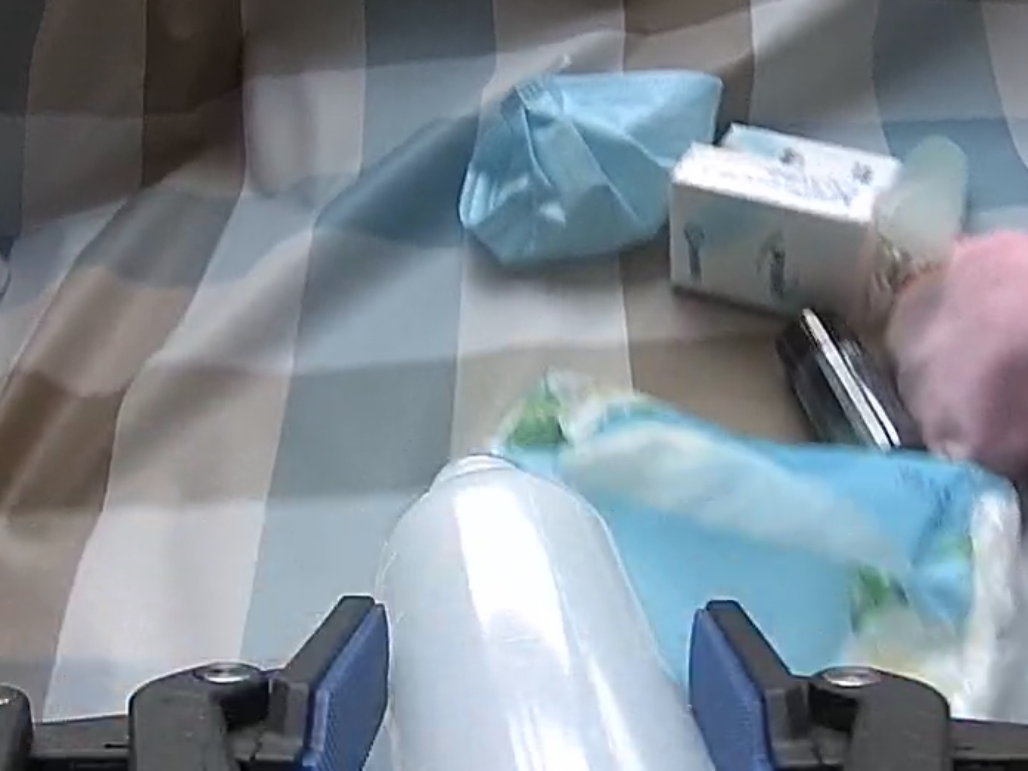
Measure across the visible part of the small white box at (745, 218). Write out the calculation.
Actual span ≈ 7.4 cm
Edge pixels: (669, 205), (875, 241)
Span in pixels = √((875 − 669)² + (241 − 205)²) = 209 px
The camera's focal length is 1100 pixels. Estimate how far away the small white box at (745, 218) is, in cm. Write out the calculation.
Distance = focal length × actual span / span in pixels = 1100 × 7.4 / 209 = 38.9 cm
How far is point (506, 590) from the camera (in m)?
0.140
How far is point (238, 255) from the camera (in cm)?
45.4
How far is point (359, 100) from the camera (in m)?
0.496
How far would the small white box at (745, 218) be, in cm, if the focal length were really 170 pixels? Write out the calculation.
Distance = focal length × actual span / span in pixels = 170 × 7.4 / 209 = 6.0 cm
